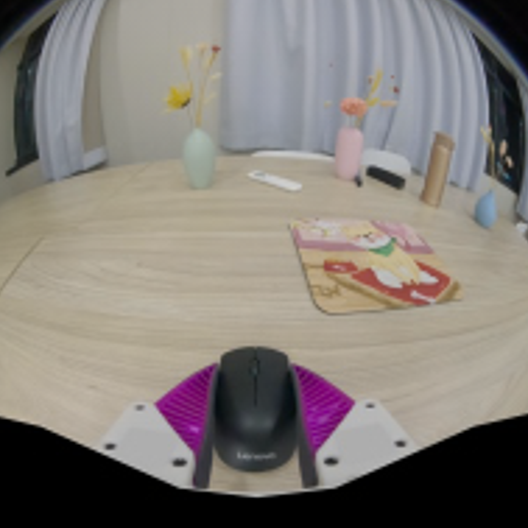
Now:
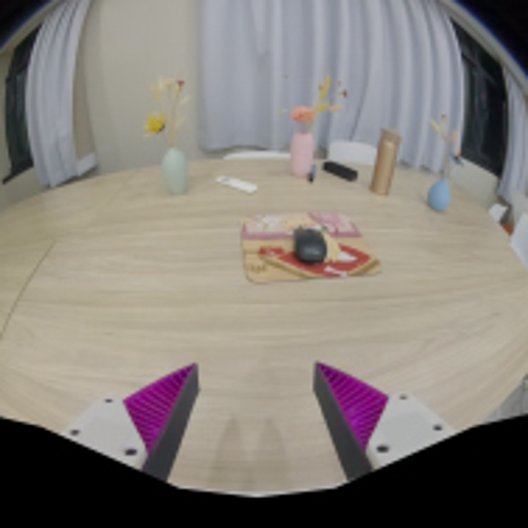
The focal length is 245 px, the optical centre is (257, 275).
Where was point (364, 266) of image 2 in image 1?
[448, 290]
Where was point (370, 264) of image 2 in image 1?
[452, 286]
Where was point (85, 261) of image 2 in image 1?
[72, 265]
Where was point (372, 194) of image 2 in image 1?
[423, 204]
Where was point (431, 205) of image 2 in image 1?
[479, 220]
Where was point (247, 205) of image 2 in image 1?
[292, 205]
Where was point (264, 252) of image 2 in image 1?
[330, 268]
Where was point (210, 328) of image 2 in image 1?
hidden
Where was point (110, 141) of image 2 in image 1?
[121, 134]
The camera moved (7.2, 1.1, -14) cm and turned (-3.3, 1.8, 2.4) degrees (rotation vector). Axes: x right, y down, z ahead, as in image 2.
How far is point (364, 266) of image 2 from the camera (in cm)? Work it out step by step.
Match in image 1: (448, 290)
Lens distortion: too large to triangulate
Depth by eye ≈ 42.6 cm
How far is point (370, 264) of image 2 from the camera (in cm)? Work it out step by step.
Match in image 1: (452, 286)
Lens distortion: too large to triangulate
Depth by eye ≈ 43.2 cm
